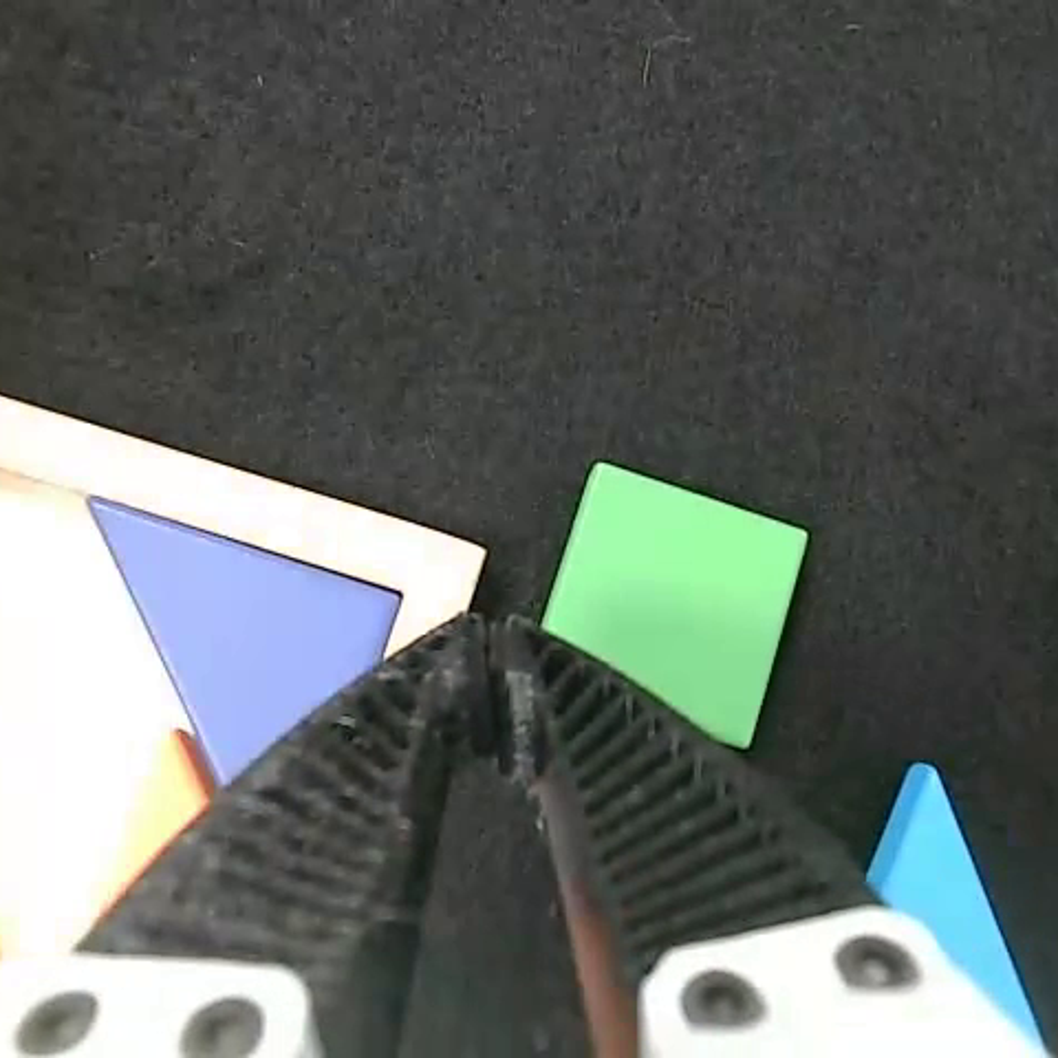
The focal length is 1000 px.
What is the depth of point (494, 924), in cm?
15.1
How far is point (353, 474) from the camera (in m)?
0.159
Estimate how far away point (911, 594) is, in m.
0.166
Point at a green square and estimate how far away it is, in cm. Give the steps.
Position in the image: (675, 583)
Edge pixels: (560, 567), (776, 639)
Apparent size = √((776 - 560)² + (639 - 567)²) = 228 px
True size ≈ 3.5 cm
Distance = focal length × true size / apparent size = 1000 × 3.5 / 228 = 15.4 cm
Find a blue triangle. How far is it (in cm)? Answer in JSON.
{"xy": [263, 633], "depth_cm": 14.9}
